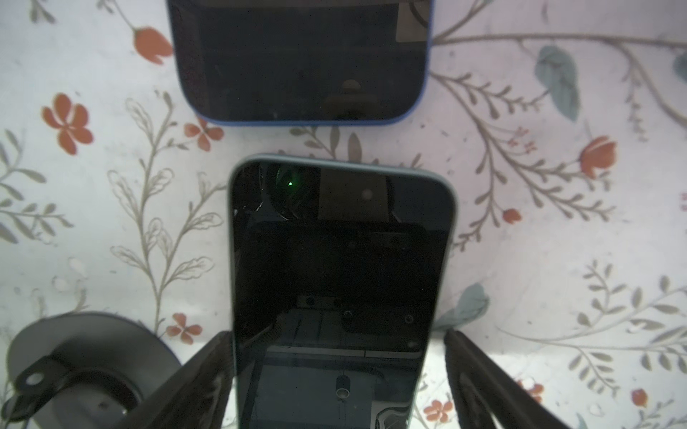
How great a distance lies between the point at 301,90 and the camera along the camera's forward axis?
0.222 ft

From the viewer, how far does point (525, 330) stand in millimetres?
94

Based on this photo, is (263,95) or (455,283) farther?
(455,283)

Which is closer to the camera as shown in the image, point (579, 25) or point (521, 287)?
point (579, 25)

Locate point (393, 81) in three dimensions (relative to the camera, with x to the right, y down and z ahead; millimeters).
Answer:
(14, -33, 67)

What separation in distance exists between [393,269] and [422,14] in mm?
72

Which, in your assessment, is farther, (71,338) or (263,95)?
(71,338)

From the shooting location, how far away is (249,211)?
8.3 cm

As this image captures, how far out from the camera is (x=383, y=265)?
0.282 ft

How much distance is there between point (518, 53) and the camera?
7.1 centimetres

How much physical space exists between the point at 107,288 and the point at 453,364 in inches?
5.38

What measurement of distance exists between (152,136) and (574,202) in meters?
0.144

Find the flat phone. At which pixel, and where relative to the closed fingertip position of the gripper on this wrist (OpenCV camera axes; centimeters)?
(339, 260), offset (0.0, -3.3, -0.9)

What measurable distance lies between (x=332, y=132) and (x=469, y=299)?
7.7cm

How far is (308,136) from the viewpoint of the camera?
0.256 feet

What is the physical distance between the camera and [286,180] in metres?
0.080

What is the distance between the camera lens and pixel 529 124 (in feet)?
0.248

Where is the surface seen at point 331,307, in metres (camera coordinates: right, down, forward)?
(-0.004, 0.035, 0.090)
